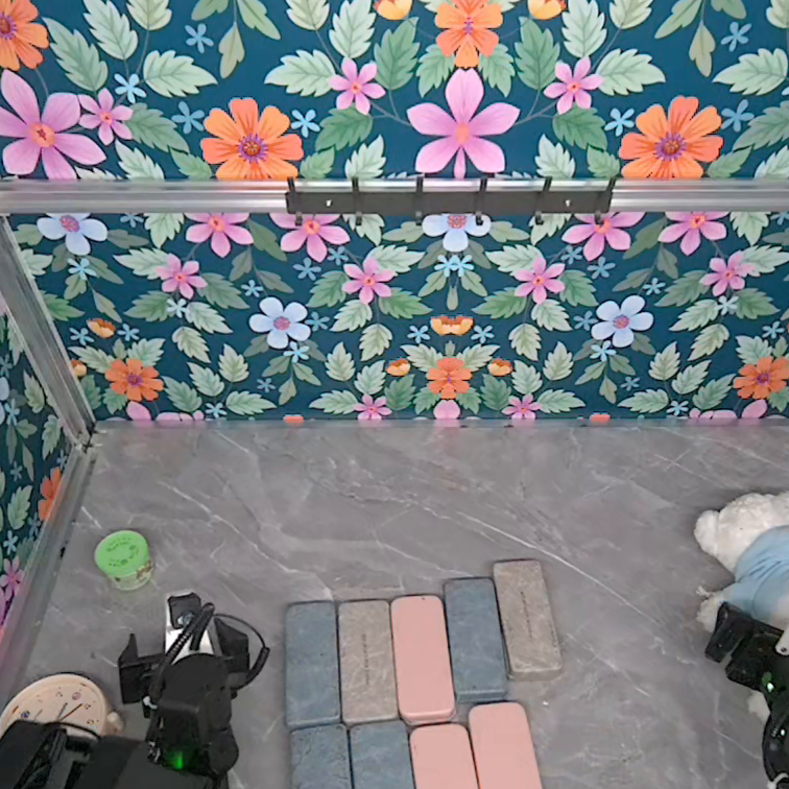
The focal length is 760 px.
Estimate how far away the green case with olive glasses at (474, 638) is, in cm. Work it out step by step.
Actual span ≈ 16.5 cm
Edge pixels: (466, 576), (483, 701)
Span in pixels = sqrt((483 - 466)^2 + (701 - 576)^2) = 126 px
Depth = focal length * actual span / span in pixels = 760 * 16.5 / 126 = 99.5 cm
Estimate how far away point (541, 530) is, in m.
1.095
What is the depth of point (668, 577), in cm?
105.3
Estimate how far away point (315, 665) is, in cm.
92.8
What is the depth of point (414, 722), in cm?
89.8
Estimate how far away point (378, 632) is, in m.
0.956
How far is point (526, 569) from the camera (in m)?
1.017
